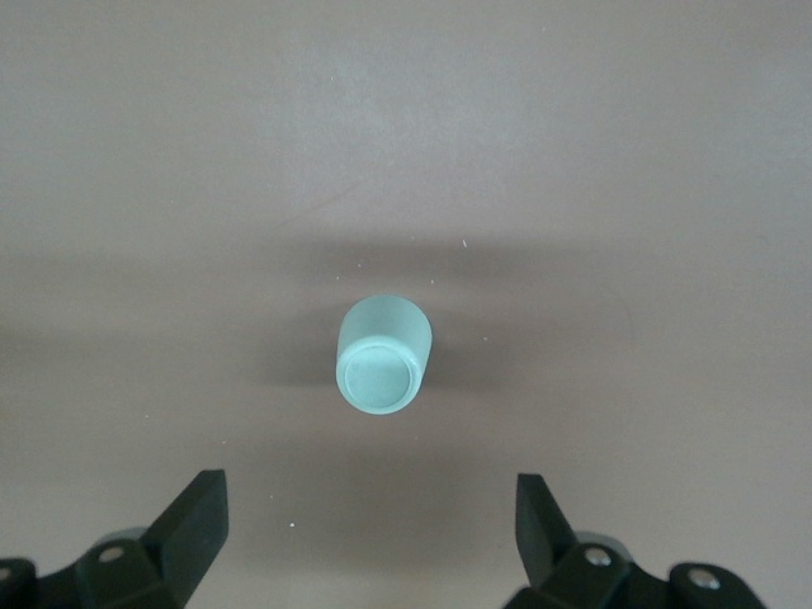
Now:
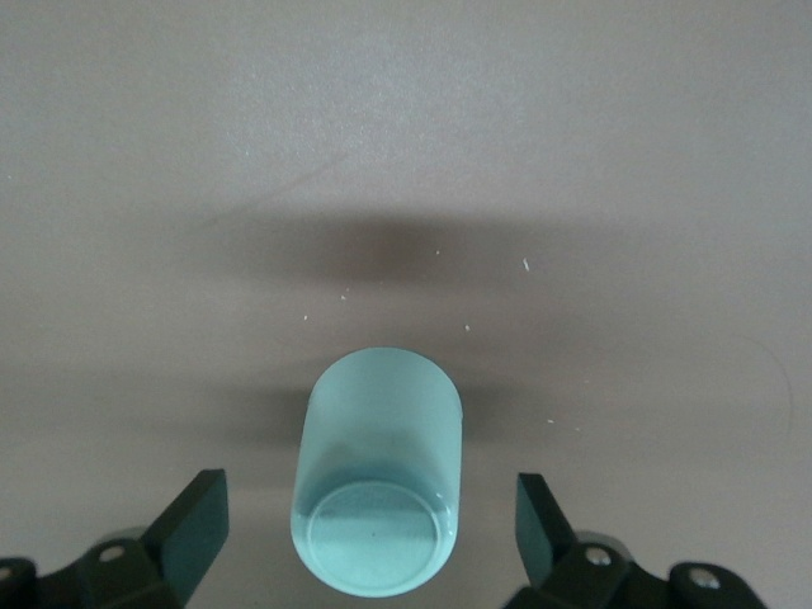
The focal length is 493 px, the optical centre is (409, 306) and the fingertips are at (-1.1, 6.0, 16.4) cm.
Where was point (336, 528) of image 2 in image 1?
[359, 373]
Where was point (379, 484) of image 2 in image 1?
[378, 344]
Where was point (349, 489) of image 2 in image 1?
[364, 347]
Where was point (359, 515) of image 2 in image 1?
[370, 366]
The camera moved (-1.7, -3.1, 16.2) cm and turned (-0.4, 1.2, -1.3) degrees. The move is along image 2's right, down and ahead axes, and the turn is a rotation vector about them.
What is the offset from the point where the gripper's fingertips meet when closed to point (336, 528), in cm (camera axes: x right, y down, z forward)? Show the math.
In image 1: (359, 373)
Lens distortion: small
Without the rotation = (359, 373) rotated by (0.4, -1.2, 1.3) degrees = (347, 368)
Parallax in y = 368 - 528 = -160 px
Pixels from centre = 368 - 306 = 62 px
Depth = (focal length * move down - pixels from centre * move ahead) / parallax = (493 * (-3.1) - 62 * 16.2) / (-160) = (-1528.3 - 1004.4) / (-160) = -2532.7 / (-160) = 15.8 cm
Right of the camera = (x - centre x) * depth / focal length = (336 - 409) * 15.8 / 493 = -2.3 cm
Down from the camera = (y - centre y) * depth / focal length = (528 - 306) * 15.8 / 493 = 7.1 cm
From the fingertips = (right, down, depth) - fingertips = (-2.3, 7.1, 15.8) - (-1.1, 6.0, 16.4) = (-1.2, 1.1, -0.6) cm
Would the fingertips close on that exact spot? maybe
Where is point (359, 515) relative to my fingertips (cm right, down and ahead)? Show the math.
In image 1: (370, 366)
Lens distortion: small
Without the rotation = (370, 366) rotated by (0.4, -1.2, 1.3) degrees = (358, 362)
Parallax in y = 362 - 515 = -153 px
Pixels from centre = 362 - 306 = 56 px
Depth = (focal length * move down - pixels from centre * move ahead) / parallax = (493 * (-3.1) - 56 * 16.2) / (-153) = (-1528.3 - 907.2) / (-153) = -2435.5 / (-153) = 15.9 cm
Right of the camera = (x - centre x) * depth / focal length = (359 - 409) * 15.9 / 493 = -1.6 cm
Down from the camera = (y - centre y) * depth / focal length = (515 - 306) * 15.9 / 493 = 6.7 cm
From the fingertips = (right, down, depth) - fingertips = (-1.6, 6.7, 15.9) - (-1.1, 6.0, 16.4) = (-0.5, 0.7, -0.5) cm
Would the fingertips close on that exact spot? yes
